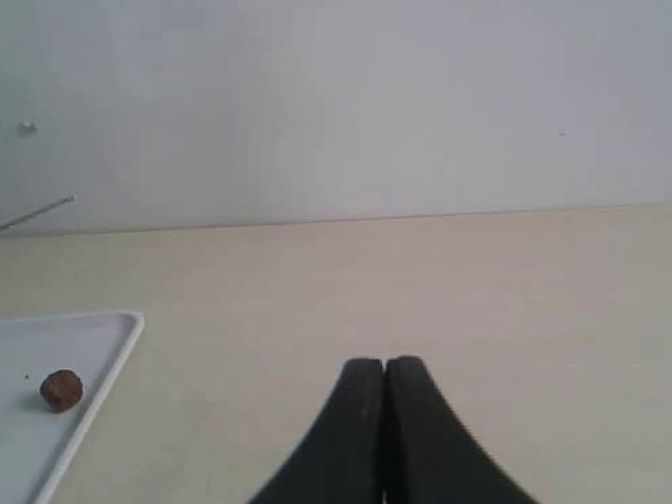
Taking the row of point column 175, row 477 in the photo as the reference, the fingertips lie above it.
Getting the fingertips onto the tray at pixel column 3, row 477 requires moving 22.0 cm left, 20.9 cm down and 22.4 cm forward.
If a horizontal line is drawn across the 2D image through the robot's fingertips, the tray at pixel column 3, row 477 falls below it.
